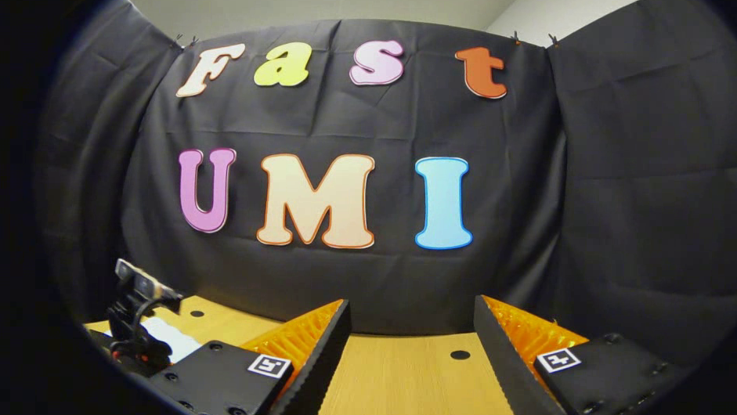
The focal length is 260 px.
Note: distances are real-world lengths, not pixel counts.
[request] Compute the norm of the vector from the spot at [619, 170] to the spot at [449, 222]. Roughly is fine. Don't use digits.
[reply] five hundred ninety-two millimetres
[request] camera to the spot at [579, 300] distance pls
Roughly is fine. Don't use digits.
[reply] five hundred sixty-nine millimetres
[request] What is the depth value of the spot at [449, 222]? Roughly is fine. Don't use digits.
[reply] seven hundred seventeen millimetres
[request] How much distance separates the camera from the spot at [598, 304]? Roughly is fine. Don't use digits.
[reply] four hundred eighty-five millimetres
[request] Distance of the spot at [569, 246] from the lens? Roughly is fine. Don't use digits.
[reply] six hundred sixty-four millimetres
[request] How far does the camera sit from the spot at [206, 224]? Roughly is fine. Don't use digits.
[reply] seven hundred two millimetres
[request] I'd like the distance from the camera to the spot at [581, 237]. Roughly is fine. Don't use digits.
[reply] six hundred fifteen millimetres
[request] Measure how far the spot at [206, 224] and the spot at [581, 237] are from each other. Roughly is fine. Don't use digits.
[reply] one thousand two hundred forty-four millimetres
